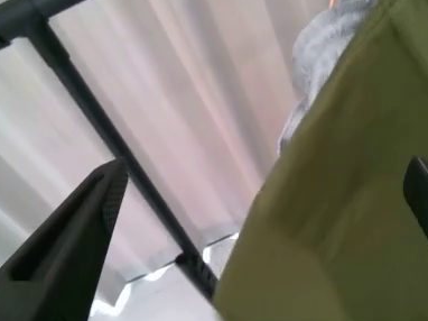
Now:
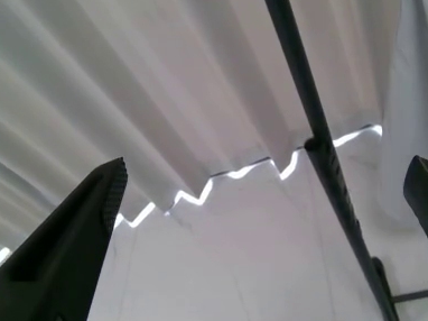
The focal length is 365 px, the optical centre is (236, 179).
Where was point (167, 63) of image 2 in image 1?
[73, 181]
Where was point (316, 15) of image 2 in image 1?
[204, 131]
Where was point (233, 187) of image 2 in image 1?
[149, 292]
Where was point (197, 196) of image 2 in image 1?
[113, 305]
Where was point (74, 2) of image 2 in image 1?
out of view
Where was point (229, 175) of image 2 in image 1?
[145, 278]
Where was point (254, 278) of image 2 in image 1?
out of view
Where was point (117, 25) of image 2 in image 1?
[20, 151]
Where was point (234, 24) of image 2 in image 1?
[133, 143]
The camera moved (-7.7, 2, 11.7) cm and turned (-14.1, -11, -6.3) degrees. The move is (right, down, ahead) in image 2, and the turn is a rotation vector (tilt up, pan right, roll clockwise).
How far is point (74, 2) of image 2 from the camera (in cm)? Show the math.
Match in image 1: out of view, so can't triangulate
Estimated depth ≈ 101.5 cm
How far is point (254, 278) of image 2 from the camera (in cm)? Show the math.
Match in image 1: out of view, so can't triangulate
Estimated depth ≈ 124.0 cm
